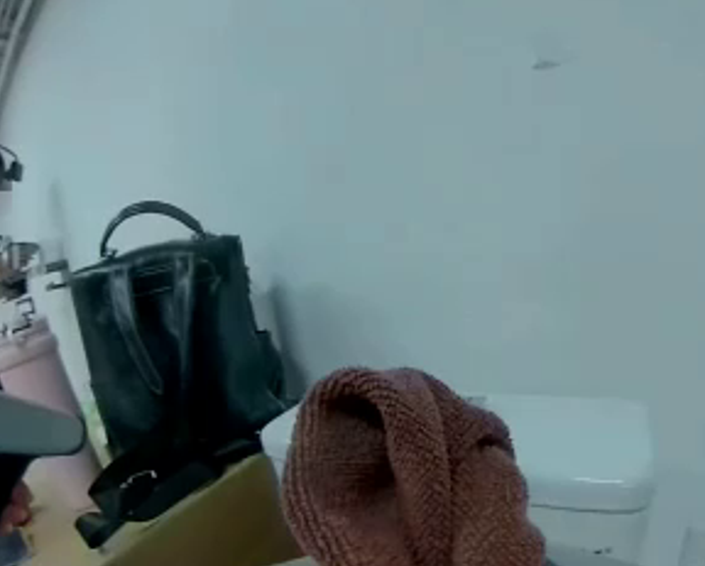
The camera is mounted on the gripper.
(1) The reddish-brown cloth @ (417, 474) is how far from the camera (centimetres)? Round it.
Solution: About 7cm.
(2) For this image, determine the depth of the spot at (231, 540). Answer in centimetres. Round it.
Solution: 42cm from the camera.
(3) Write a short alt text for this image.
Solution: A black bag and a crumpled brown cloth near a plain, pale wall.
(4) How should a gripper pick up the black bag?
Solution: By the handle on top.
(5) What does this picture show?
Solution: A bunched-up brown cloth sits in front of a white lidded container, with a black bag and other items to the left against a pale wall.
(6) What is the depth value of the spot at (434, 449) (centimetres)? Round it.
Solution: About 7cm.
